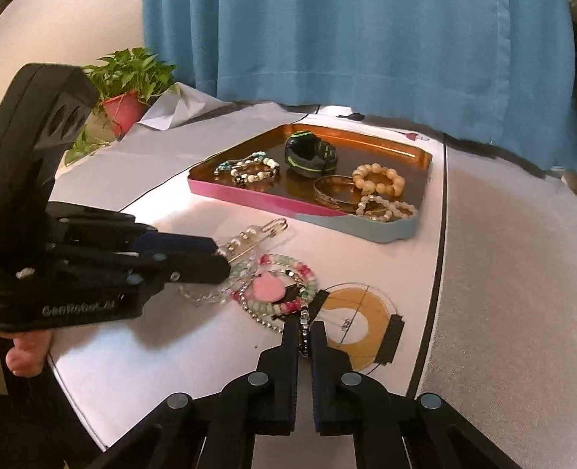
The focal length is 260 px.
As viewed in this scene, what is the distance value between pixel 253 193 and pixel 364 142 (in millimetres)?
248

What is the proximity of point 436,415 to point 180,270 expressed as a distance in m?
0.130

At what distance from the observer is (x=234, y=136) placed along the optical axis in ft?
1.507

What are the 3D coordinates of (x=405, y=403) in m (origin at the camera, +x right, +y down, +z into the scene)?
(0.036, 0.051, 0.061)

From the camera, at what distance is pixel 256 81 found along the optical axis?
651mm

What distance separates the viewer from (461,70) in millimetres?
319

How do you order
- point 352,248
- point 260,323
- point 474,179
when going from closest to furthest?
point 260,323 < point 352,248 < point 474,179

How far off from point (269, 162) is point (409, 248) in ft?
0.645

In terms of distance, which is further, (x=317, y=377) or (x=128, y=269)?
(x=128, y=269)

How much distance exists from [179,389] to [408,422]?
0.103 metres

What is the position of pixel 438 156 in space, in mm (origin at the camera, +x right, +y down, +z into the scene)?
(243, -134, 363)

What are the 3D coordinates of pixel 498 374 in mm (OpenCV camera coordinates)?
(114, 73, 91)

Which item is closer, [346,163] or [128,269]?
[128,269]

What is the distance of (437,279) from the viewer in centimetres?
15.2

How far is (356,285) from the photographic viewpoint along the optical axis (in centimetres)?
15.4

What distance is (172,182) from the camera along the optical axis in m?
0.304

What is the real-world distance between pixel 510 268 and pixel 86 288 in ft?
0.896

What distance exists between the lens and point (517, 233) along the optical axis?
0.192 metres

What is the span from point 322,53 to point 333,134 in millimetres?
291

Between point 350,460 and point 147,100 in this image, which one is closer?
point 350,460

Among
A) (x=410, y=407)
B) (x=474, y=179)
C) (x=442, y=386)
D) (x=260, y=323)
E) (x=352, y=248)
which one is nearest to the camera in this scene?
(x=410, y=407)

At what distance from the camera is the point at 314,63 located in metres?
0.530

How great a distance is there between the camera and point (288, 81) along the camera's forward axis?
0.567m
